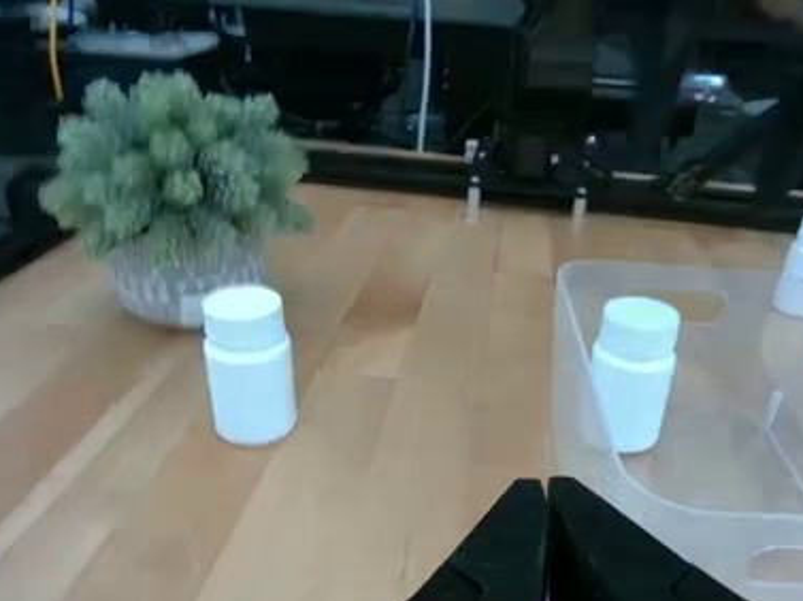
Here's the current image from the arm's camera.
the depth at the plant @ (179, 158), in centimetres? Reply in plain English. The plant @ (179, 158) has a depth from the camera of 38 centimetres.
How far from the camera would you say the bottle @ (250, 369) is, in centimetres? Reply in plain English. From the viewpoint of this photo, the bottle @ (250, 369) is 33 centimetres away.
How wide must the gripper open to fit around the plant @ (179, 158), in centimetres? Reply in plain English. From the image, the width of the plant @ (179, 158) is estimated at 14 centimetres.
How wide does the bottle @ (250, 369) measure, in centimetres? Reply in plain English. The breadth of the bottle @ (250, 369) is about 4 centimetres.
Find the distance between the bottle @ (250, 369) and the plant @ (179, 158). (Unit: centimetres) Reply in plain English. The direct distance between the bottle @ (250, 369) and the plant @ (179, 158) works out to 14 centimetres.
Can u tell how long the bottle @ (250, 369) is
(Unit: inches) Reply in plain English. Measured along its longest side, the bottle @ (250, 369) is about 3 inches.
